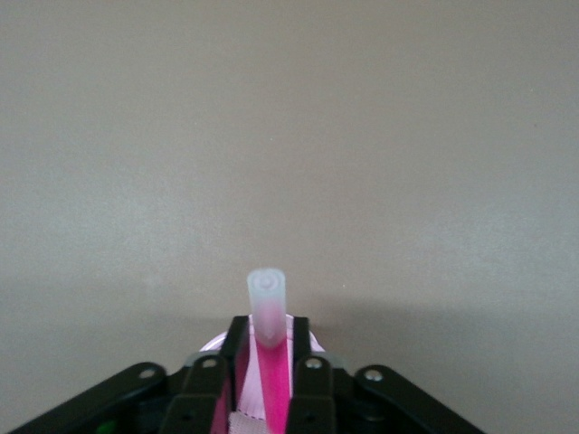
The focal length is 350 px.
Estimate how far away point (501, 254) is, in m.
0.289
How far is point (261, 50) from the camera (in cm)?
31.3
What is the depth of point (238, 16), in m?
0.317
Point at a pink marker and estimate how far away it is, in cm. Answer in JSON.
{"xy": [266, 282], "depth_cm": 15.7}
